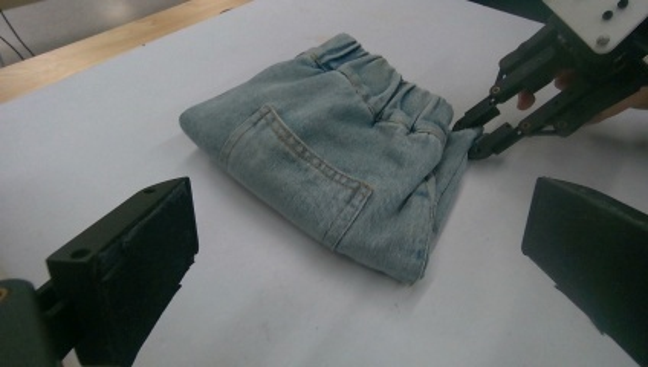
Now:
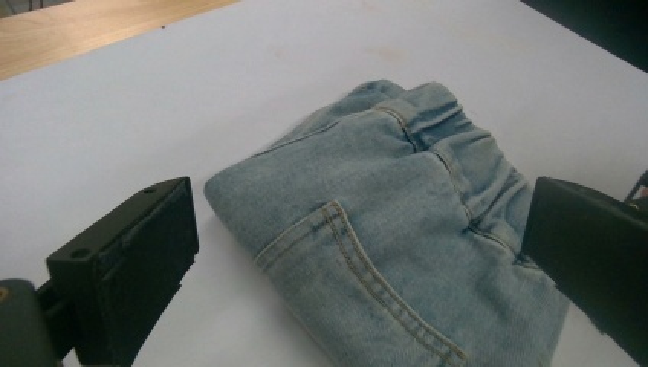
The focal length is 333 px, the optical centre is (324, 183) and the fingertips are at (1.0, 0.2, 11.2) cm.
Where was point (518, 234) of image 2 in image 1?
[410, 116]
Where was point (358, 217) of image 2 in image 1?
[284, 113]
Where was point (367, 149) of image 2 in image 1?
[290, 75]
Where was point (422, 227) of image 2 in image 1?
[330, 112]
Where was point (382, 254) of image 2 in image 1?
[303, 132]
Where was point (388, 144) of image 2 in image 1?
[305, 71]
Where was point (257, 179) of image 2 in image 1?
[214, 104]
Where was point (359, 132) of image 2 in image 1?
[283, 66]
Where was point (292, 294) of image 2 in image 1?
[245, 169]
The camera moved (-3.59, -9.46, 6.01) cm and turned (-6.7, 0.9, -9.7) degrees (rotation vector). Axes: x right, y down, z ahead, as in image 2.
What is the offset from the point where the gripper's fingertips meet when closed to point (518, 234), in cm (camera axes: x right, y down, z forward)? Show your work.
Same point in image 1: (410, 116)
Lens distortion: small
Corrected for the turn = (410, 116) rotated by (6.7, -0.9, 9.7) degrees = (420, 91)
Disparity in y = 91 - 234 = -143 px
Pixels from centre = 91 - 183 = -92 px
Depth = (focal length * move down - pixels from centre * move ahead) / disparity = (333 * (-9.46) - (-92) * 6.01) / (-143) = (-3150.18 - (-552.92)) / (-143) = -2597.26 / (-143) = 18.2 cm
Right of the camera = (x - centre x) * depth / focal length = (518 - 324) * 18.2 / 333 = 10.6 cm
Down from the camera = (y - centre y) * depth / focal length = (234 - 183) * 18.2 / 333 = 2.8 cm
From the fingertips = (right, down, depth) - fingertips = (10.6, 2.8, 18.2) - (1.0, 0.2, 11.2) = (9.6, 2.6, 7.0) cm
Would the fingertips close on that exact spot? no
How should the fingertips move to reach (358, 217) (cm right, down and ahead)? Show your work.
Same point in image 1: (284, 113)
Lens distortion: small
Corrected for the turn = (284, 113) rotated by (6.7, -0.9, 9.7) degrees = (293, 65)
Disparity in y = 65 - 217 = -152 px
Pixels from centre = 65 - 183 = -118 px
Depth = (focal length * move down - pixels from centre * move ahead) / disparity = (333 * (-9.46) - (-118) * 6.01) / (-152) = (-3150.18 - (-709.18)) / (-152) = -2441 / (-152) = 16.1 cm
Right of the camera = (x - centre x) * depth / focal length = (358 - 324) * 16.1 / 333 = 1.6 cm
Down from the camera = (y - centre y) * depth / focal length = (217 - 183) * 16.1 / 333 = 1.6 cm
From the fingertips = (right, down, depth) - fingertips = (1.6, 1.6, 16.1) - (1.0, 0.2, 11.2) = (0.6, 1.4, 4.9) cm
Would the fingertips close on that exact spot? no
